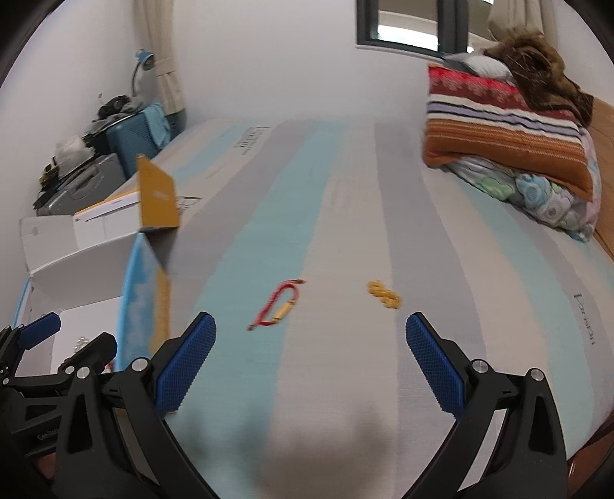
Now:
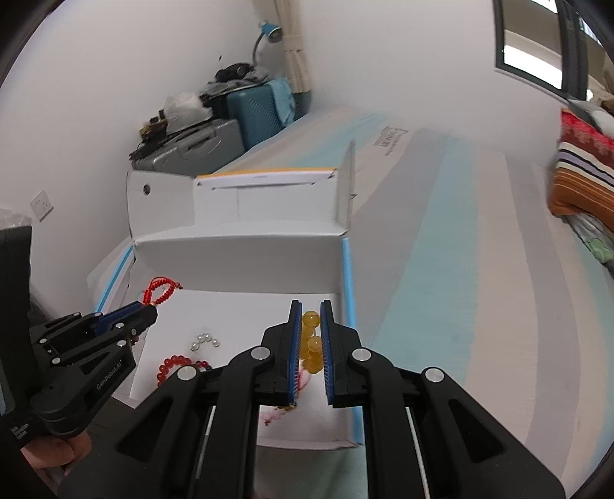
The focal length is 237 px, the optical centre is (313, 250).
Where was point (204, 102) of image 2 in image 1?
[87, 142]
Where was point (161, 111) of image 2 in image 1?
[54, 158]
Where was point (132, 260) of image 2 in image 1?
[31, 289]
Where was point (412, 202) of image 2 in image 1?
[253, 190]
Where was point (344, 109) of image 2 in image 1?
[214, 120]
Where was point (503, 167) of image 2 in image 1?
[369, 136]
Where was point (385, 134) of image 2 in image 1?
[246, 135]
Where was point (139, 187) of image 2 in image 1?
[29, 230]
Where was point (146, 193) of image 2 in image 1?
[35, 234]
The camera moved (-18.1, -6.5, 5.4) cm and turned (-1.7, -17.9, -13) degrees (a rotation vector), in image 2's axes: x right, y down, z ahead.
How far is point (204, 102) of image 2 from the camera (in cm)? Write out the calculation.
Same point in image 1: (87, 142)
Lens distortion: too large to triangulate
Estimated depth ≈ 79.9 cm
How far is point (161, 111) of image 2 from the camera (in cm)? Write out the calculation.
Same point in image 1: (54, 158)
Lens distortion: too large to triangulate
Estimated depth ≈ 67.5 cm
